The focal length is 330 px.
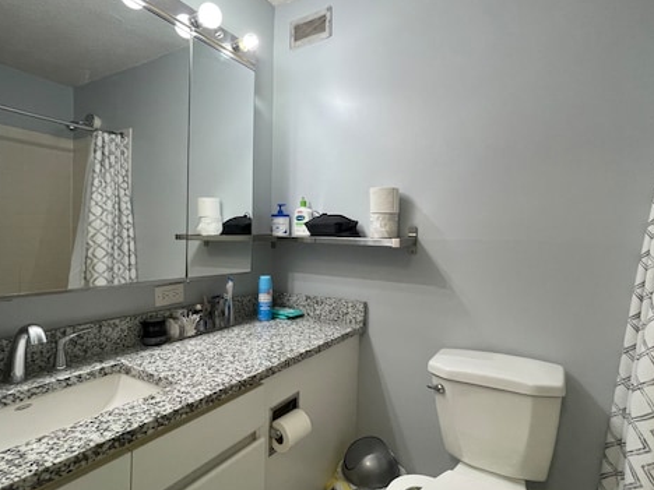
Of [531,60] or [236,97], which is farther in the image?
[236,97]

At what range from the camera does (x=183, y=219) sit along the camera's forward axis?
1423mm

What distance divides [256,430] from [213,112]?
1.30m

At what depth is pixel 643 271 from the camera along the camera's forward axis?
0.95 m

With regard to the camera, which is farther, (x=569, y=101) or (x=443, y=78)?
(x=443, y=78)

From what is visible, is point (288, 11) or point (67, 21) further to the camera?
point (288, 11)

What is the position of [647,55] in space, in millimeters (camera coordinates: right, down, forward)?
(1036, -613, 981)

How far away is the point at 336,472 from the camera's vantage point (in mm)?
1462

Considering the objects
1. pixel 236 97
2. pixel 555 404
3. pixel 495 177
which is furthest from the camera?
pixel 236 97

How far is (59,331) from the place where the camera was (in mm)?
1089

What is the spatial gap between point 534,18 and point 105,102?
156cm

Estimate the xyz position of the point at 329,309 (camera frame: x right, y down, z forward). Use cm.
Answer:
(2, 31, 164)

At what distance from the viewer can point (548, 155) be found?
114cm

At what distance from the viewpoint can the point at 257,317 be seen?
1682 mm

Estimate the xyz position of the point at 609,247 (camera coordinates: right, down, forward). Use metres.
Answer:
(0.96, 0.01, 1.06)

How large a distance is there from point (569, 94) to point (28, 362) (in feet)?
6.31

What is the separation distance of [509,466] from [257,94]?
6.27 ft

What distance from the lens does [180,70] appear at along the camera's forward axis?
4.54 ft

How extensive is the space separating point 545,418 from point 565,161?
87 centimetres

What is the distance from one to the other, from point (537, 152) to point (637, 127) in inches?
11.3

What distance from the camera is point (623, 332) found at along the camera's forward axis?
1040mm

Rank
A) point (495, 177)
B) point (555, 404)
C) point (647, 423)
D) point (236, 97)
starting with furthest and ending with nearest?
point (236, 97), point (495, 177), point (555, 404), point (647, 423)

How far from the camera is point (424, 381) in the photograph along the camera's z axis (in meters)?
1.41
